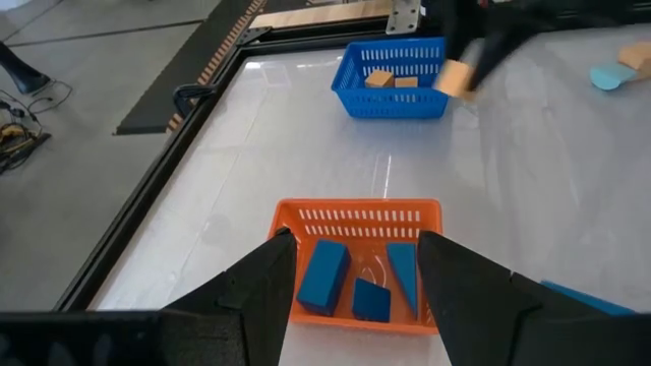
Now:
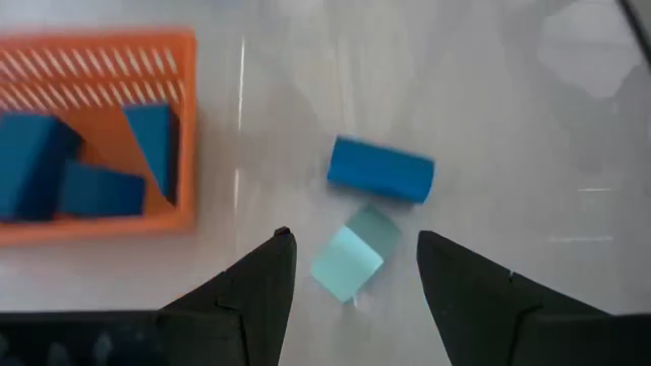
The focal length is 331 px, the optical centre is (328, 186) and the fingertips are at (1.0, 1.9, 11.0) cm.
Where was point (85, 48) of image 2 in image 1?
[369, 208]
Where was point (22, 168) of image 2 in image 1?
[330, 278]
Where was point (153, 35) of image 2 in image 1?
[412, 203]
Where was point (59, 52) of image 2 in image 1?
[354, 209]
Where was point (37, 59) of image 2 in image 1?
[340, 211]
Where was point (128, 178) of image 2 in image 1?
[383, 290]
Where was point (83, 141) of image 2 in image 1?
[352, 259]
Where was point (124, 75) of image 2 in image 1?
[387, 223]
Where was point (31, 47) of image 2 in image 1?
[340, 205]
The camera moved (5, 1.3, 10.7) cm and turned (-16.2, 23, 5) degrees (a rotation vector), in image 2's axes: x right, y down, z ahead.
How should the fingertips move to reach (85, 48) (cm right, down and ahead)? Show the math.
Match in image 1: (369, 208)
Lens distortion: small
With the camera's turn undone = (369, 208) rotated by (16.2, -23, -5) degrees = (230, 113)
Parallax in x = 230 - 85 = 145 px
Pixels from centre = 230 - 328 = -98 px
Depth = (focal length × move right - pixels from centre × move ahead) / parallax = (331 × 5 - (-98) × 10.7) / 145 = (1655 - (-1048.6)) / 145 = 2703.6 / 145 = 18.6 cm
Right of the camera ≈ -13.8 cm
Down from the camera ≈ -7.9 cm
Offset = (right, down, depth) - fingertips = (-13.8, -7.9, 18.6) - (1.0, 1.9, 11.0) = (-14.8, -9.8, 7.6) cm
Between the fingers? no
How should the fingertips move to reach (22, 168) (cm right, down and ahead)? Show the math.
Match in image 1: (330, 278)
Lens distortion: small
With the camera's turn undone = (330, 278) rotated by (16.2, -23, -5) degrees = (196, 190)
Parallax in x = 196 - 22 = 174 px
Pixels from centre = 196 - 328 = -132 px
Depth = (focal length × move right - pixels from centre × move ahead) / parallax = (331 × 5 - (-132) × 10.7) / 174 = (1655 - (-1412.4)) / 174 = 3067.4 / 174 = 17.6 cm
Right of the camera ≈ -16.5 cm
Down from the camera ≈ -1.0 cm
Offset = (right, down, depth) - fingertips = (-16.5, -1.0, 17.6) - (1.0, 1.9, 11.0) = (-17.5, -2.9, 6.6) cm
Between the fingers? no
